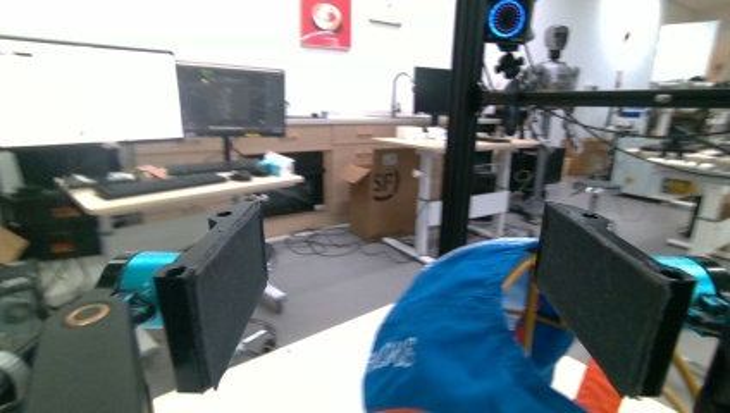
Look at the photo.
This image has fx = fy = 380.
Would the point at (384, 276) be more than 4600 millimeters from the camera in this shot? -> No.
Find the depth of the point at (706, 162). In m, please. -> Approximately 1.110 meters.
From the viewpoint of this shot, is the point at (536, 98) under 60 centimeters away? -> No.
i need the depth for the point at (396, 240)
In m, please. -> Approximately 2.606 meters.
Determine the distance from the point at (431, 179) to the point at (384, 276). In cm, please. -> Approximately 64.5 centimeters.
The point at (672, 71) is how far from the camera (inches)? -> Approximately 211.0 inches.
